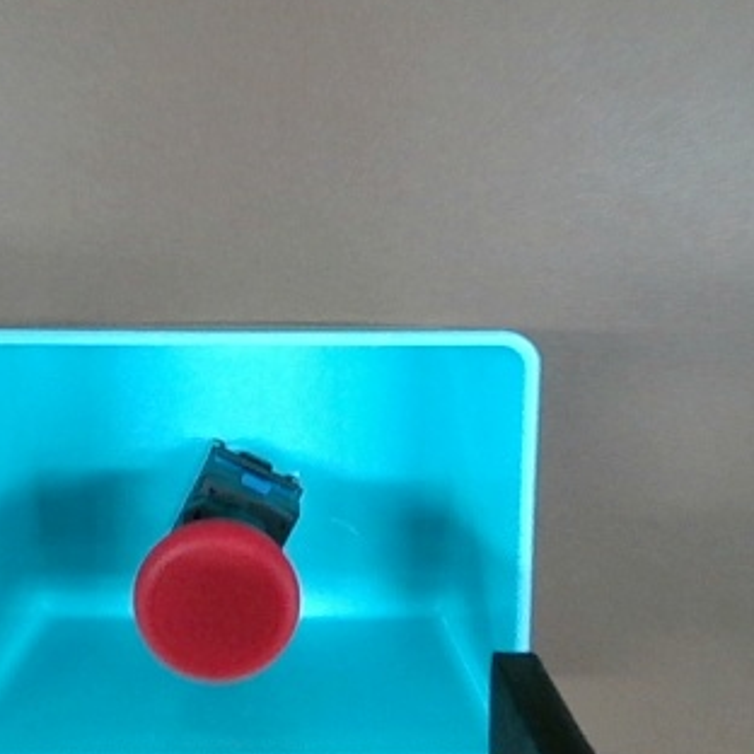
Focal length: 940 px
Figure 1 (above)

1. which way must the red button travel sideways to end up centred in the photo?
Right.
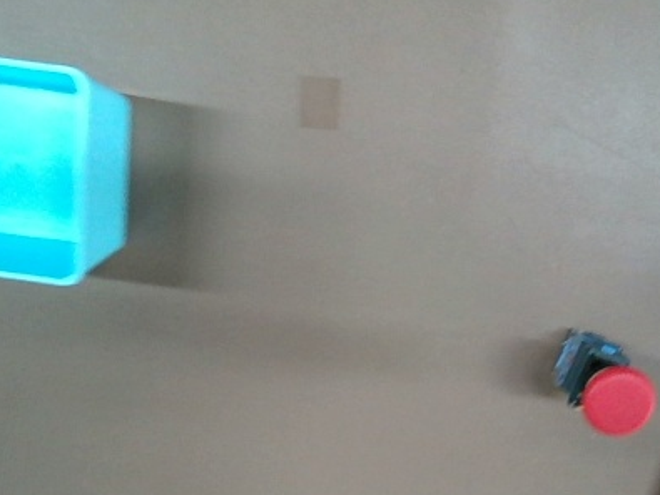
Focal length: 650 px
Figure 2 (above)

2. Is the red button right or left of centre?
Right.
